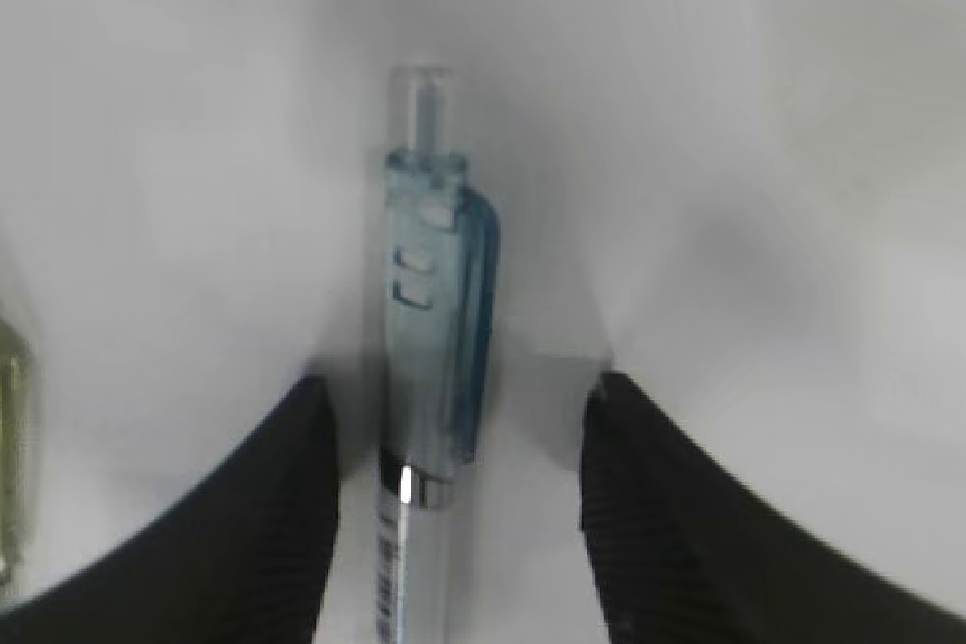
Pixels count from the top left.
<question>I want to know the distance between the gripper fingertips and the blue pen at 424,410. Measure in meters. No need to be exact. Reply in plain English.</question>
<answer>The separation between the fingertips and the blue pen at 424,410 measures 0.01 meters.</answer>
